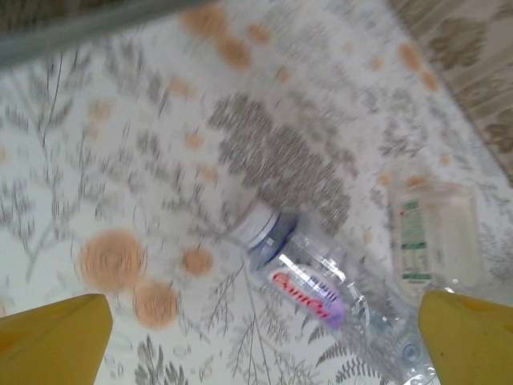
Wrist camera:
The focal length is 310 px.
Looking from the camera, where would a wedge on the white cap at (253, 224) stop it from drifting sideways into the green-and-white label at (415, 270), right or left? right
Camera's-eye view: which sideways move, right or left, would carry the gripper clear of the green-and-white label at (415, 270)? left
